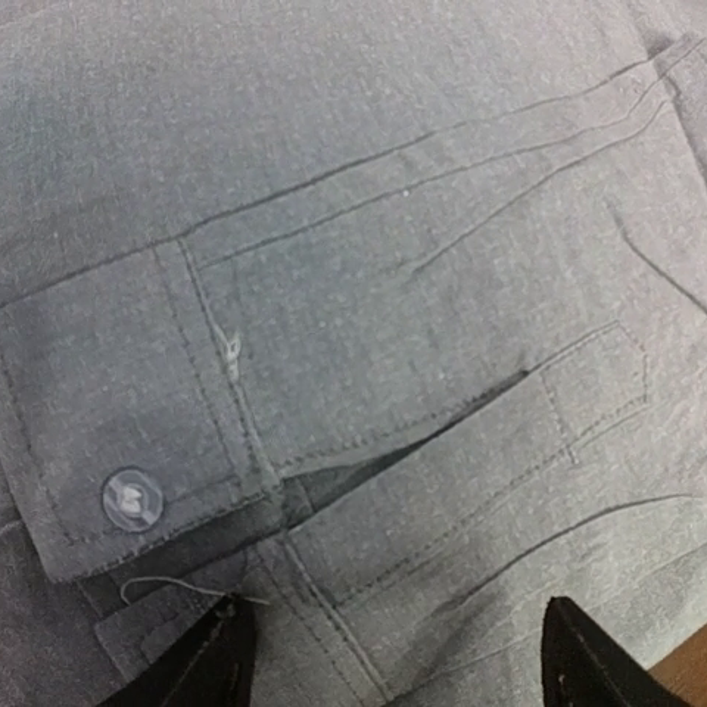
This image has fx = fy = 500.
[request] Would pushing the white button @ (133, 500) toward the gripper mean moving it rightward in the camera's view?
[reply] yes
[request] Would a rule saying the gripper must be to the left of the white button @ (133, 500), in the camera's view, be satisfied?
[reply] no
